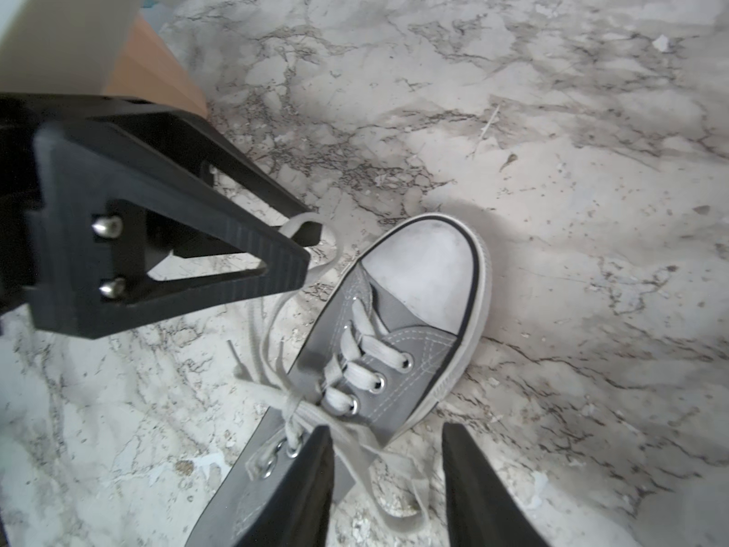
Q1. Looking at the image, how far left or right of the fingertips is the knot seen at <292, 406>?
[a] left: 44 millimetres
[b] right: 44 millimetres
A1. a

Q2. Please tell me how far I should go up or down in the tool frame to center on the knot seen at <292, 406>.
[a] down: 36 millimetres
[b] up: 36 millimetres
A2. a

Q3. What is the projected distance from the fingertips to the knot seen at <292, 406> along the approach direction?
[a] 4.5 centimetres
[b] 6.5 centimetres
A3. a

